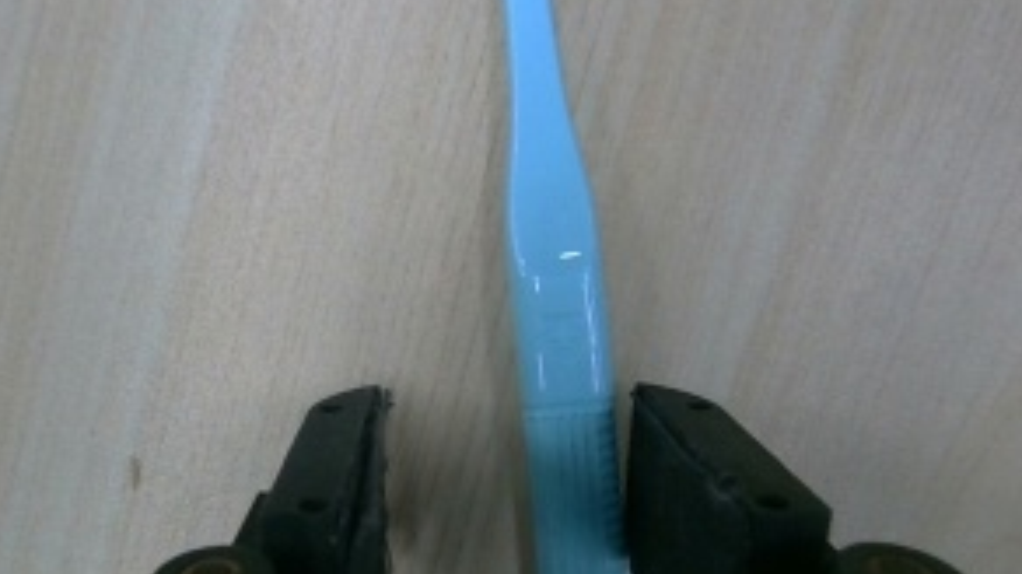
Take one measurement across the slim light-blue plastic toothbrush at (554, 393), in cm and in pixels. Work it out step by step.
Actual size ≈ 1.2 cm
Opposite edges: (522, 396), (610, 388)
Apparent size = √((610 - 522)² + (396 - 388)²) = 88 px
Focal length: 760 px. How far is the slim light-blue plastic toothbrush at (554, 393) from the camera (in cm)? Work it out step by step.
Distance from the camera = focal length × actual size / apparent size = 760 × 1.2 / 88 = 10.4 cm
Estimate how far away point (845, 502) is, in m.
0.111
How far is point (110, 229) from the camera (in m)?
0.106
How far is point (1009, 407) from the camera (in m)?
0.110
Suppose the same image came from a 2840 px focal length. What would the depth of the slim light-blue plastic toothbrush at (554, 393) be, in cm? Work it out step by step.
Distance from the camera = focal length × actual size / apparent size = 2840 × 1.2 / 88 = 38.7 cm
